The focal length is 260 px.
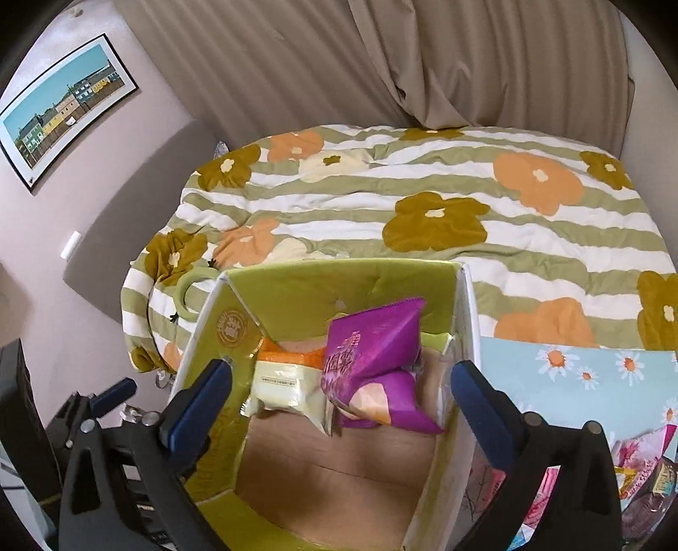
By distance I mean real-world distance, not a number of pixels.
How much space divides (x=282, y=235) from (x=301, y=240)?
8.0cm

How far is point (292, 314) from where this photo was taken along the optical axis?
11.46 inches

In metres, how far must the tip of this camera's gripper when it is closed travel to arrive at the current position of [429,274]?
0.116

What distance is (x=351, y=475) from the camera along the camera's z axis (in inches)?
8.78

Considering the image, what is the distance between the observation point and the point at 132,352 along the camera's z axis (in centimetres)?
60.5

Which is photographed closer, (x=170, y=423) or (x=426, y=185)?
(x=170, y=423)

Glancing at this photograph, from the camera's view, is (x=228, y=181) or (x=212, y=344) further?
(x=228, y=181)

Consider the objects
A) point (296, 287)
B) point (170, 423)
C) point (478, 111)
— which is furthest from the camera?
point (478, 111)

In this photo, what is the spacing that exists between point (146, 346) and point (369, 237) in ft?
2.404

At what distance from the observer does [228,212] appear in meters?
0.832

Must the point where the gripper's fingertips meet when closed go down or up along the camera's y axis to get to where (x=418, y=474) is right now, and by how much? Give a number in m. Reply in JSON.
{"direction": "down", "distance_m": 0.148}

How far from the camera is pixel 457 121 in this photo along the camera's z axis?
0.762 metres

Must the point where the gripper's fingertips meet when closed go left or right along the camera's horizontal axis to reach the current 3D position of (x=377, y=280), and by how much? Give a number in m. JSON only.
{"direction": "right", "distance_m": 0.032}

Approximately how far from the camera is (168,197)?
0.898m

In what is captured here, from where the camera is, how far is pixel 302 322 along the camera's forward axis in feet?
0.974

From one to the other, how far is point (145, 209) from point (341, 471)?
113.0 centimetres

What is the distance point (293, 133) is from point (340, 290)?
38.98 inches

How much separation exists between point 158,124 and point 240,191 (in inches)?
25.61

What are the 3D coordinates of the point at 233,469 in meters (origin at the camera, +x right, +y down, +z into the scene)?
(-0.139, 0.237, 0.259)

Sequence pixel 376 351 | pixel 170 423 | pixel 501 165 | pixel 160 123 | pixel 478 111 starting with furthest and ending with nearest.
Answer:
1. pixel 160 123
2. pixel 478 111
3. pixel 501 165
4. pixel 376 351
5. pixel 170 423

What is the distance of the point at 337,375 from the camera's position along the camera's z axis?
209 millimetres

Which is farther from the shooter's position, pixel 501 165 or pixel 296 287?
pixel 501 165

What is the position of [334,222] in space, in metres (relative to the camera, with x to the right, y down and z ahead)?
(-0.013, -0.183, 0.702)

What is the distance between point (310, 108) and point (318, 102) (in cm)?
4.9

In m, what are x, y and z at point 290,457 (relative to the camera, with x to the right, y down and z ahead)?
(-0.057, 0.197, 0.253)

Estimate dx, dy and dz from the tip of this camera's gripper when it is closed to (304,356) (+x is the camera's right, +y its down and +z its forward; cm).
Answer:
(-3.7, 3.3, 13.1)

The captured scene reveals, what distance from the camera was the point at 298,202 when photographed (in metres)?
0.788
